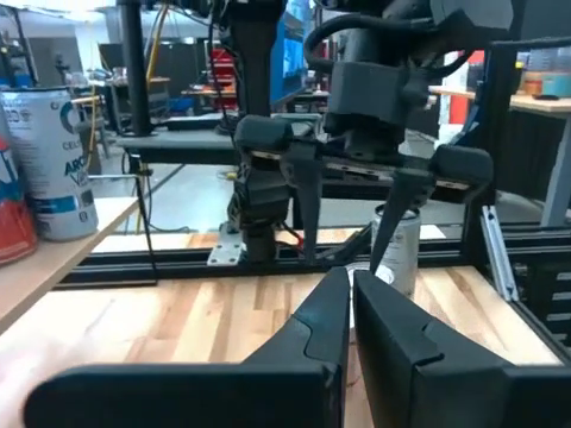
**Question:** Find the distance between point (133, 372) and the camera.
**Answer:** 0.035 m.

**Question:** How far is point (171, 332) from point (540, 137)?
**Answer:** 3.125 m.

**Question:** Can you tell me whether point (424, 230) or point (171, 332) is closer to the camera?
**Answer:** Point (171, 332).

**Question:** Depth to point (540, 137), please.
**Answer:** 2.737 m.

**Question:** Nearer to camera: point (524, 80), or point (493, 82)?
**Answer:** Point (493, 82).

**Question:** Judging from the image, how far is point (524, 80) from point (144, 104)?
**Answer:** 2.265 m.

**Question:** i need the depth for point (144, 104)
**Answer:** 1.056 m.

